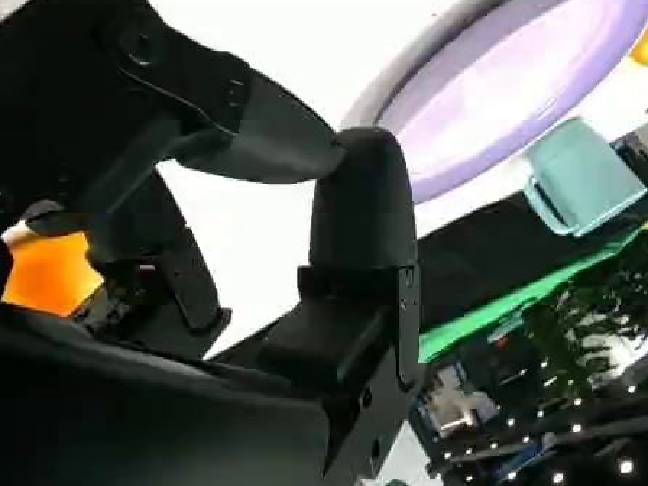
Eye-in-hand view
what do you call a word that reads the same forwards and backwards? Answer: It's called a palindrome.
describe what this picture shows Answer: A black robotic hand is in front of a white surface with a purple plate and a light blue cup, with orange objects at the edges and a dark room with small lights behind.
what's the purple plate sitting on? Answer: It's sitting on a bright white surface.
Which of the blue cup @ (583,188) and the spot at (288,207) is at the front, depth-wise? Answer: spot at (288,207)
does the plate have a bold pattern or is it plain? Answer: The plate looks plain, with a shiny, glossy rim.
